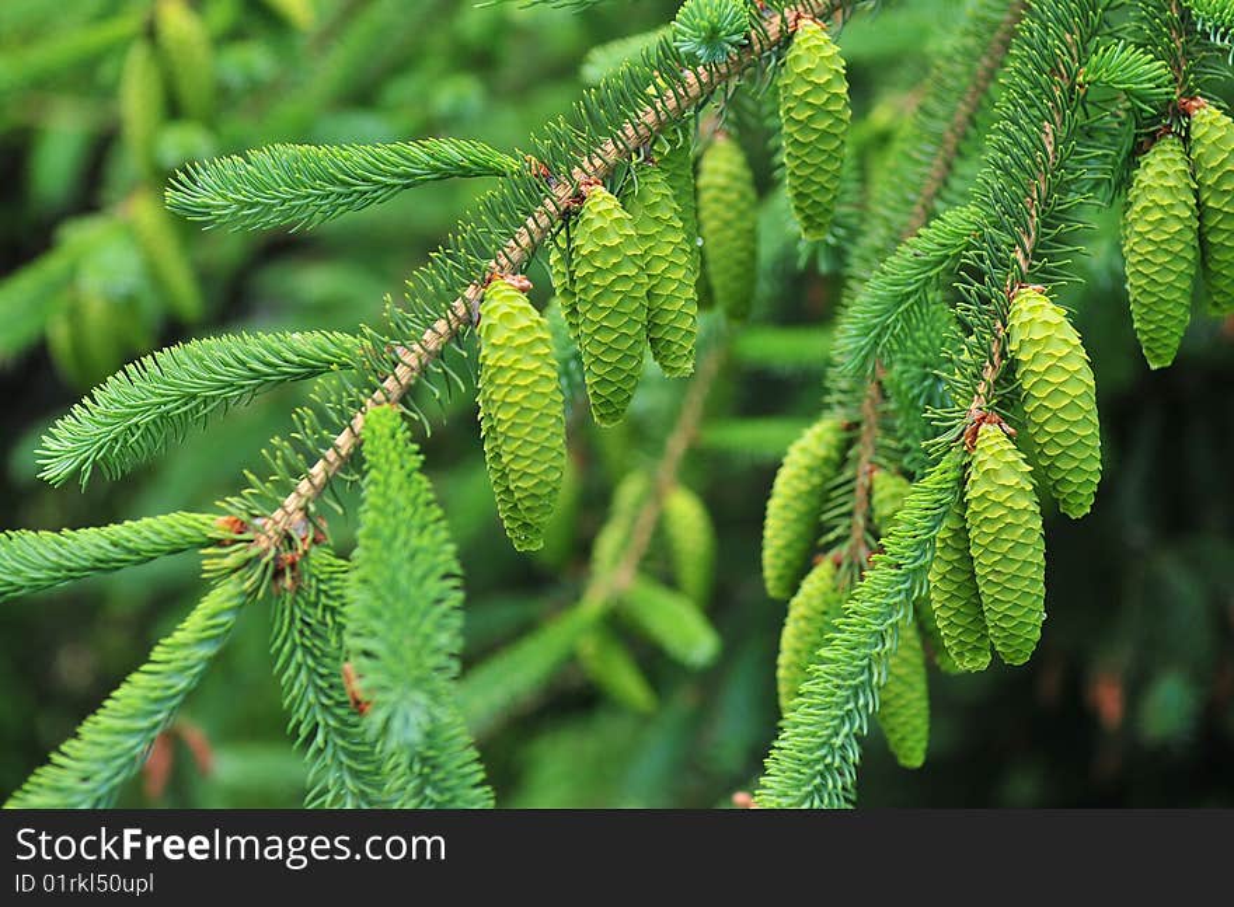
width check, the hanging pine cone @ (519, 414) vs 10 millimetres: is it wider
yes
How long does the hanging pine cone @ (519, 414) measure from end to end? I need it in millimeters.
88
